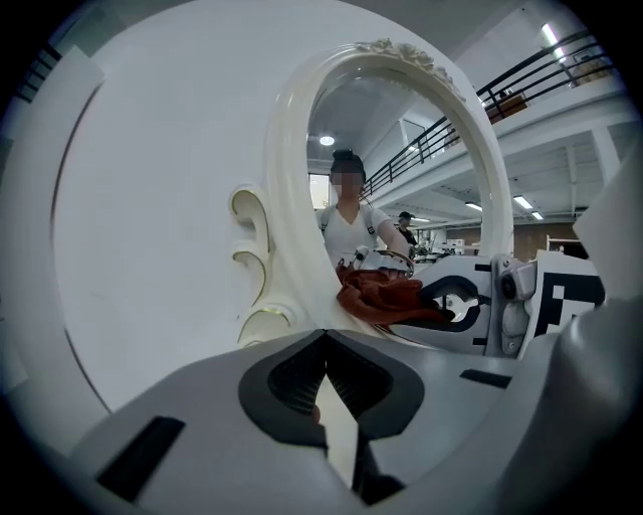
What's the as-the-crow-flies distance from the cloth near (387,299) to the spot at (446,146)? Give it in cm. Return JSON. -> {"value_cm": 359}
6.5 cm — is the cloth near (387,299) closer than that to the camera? Return JSON. -> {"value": false}
Between the spot at (383,159) and the spot at (349,352), what's closest to the camera? Return JSON. -> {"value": "spot at (349,352)"}
Let me know the depth of the spot at (446,146). Give it in cm. Return JSON. -> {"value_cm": 201}
